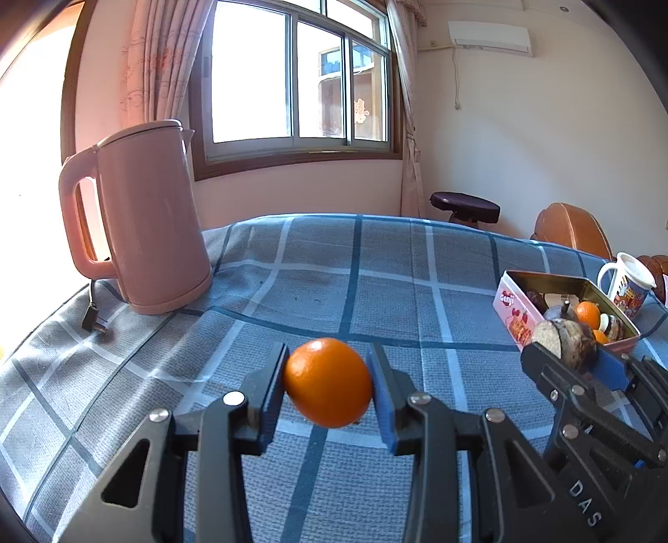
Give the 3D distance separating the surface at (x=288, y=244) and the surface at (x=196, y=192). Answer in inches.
32.5 in
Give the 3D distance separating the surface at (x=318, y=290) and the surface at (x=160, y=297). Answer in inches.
7.8 in
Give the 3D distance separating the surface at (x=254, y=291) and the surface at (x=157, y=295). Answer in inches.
5.0 in
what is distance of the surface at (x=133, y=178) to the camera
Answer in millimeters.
204 mm
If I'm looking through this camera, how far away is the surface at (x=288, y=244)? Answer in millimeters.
357 mm
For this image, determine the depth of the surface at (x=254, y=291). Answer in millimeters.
297 mm
